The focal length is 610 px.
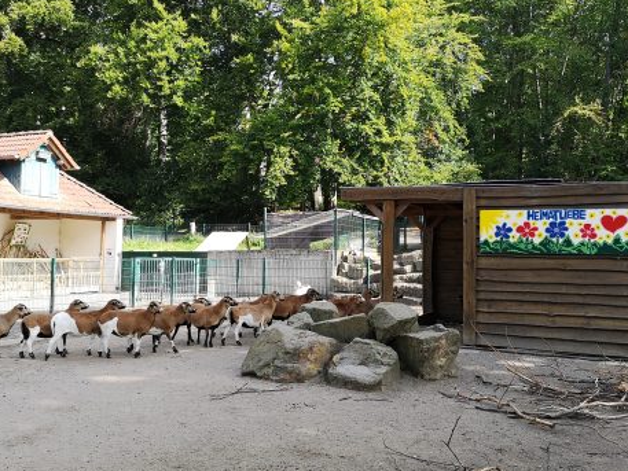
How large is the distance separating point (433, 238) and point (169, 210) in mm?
24719

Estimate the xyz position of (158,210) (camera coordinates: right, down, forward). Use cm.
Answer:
(-887, -142, 3534)

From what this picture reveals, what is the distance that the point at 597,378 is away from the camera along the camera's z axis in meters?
7.40

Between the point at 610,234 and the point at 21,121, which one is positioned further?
the point at 21,121

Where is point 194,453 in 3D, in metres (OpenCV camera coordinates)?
(-0.97, 1.77, 5.03)

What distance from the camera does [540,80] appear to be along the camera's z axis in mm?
38930

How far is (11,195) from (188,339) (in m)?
12.2

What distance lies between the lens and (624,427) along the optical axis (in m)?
5.84

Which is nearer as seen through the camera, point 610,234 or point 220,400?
point 220,400

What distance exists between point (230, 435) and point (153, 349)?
5018 mm

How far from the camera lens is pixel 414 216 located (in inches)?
492

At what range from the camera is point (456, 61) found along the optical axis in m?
32.3

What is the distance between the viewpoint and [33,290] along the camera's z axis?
15670 mm

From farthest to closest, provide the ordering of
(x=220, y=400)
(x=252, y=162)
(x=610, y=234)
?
(x=252, y=162) > (x=610, y=234) > (x=220, y=400)

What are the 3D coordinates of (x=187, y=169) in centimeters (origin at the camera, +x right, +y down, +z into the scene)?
(-713, -373, 3480)

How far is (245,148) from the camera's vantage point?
28.8 meters

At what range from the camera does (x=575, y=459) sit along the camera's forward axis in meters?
4.97

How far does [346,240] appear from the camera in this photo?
19838 millimetres

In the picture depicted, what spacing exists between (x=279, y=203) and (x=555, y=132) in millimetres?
16564

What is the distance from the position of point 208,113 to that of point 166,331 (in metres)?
24.0

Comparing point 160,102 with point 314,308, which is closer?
point 314,308

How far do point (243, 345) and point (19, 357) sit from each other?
352 cm

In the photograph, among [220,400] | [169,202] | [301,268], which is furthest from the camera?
[169,202]
